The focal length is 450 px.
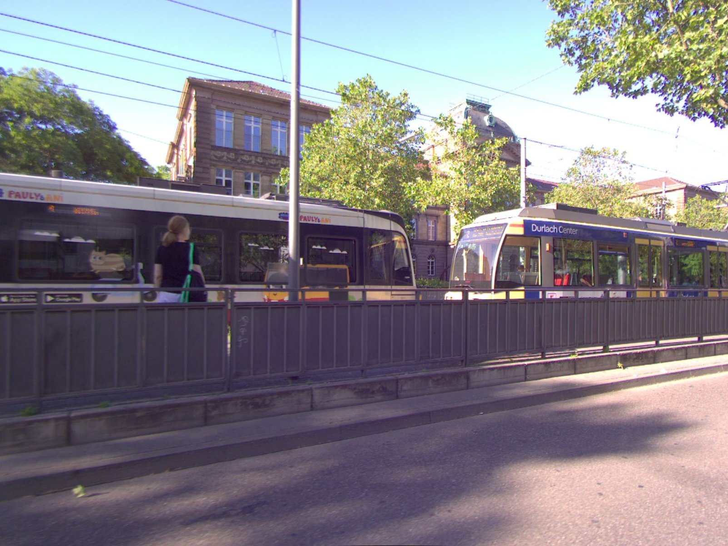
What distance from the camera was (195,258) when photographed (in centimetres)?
470

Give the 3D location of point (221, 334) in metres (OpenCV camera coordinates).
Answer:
(-1.32, 0.55, 4.28)

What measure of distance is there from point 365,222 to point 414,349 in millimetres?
7781

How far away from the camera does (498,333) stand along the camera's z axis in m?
5.83

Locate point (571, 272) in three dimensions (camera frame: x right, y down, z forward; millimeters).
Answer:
(5753, -4, 12010)

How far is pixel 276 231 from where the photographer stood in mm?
11504

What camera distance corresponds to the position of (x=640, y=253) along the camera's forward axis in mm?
14441

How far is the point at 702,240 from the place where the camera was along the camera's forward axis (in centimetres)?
1504

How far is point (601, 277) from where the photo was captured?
12650 millimetres

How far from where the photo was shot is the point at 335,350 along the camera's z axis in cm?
478

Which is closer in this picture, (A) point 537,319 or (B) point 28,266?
(A) point 537,319

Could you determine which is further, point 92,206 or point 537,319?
point 92,206

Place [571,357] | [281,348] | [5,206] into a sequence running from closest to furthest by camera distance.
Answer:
[281,348] < [571,357] < [5,206]

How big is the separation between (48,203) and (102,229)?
1.95 metres

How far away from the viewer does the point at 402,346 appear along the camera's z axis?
17.1 ft

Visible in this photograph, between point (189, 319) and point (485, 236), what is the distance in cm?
908

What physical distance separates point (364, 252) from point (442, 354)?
7.35 m

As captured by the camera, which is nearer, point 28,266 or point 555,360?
point 555,360

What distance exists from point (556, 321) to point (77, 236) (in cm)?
936

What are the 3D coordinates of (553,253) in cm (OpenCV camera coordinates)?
(496, -50, 1142)

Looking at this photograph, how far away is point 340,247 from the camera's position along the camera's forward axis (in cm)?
1481

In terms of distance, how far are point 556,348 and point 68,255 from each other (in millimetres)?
9474

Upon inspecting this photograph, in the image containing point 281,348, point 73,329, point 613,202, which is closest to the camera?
point 73,329
